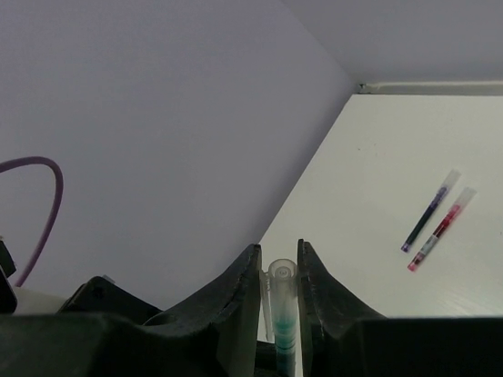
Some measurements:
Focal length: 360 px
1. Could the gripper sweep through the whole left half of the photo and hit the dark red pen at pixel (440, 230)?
No.
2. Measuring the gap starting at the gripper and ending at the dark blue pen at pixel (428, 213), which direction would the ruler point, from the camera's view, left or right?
Right.
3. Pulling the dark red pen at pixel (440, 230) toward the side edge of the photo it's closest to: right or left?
Right.
